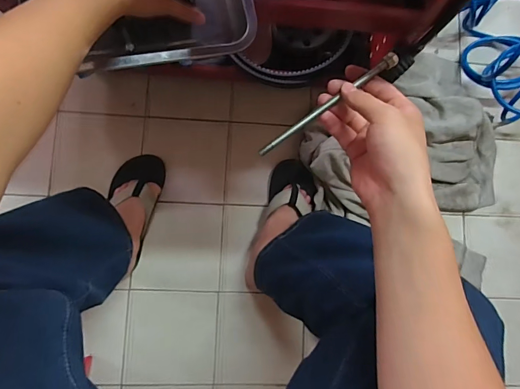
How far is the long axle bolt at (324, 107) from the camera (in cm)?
37.8
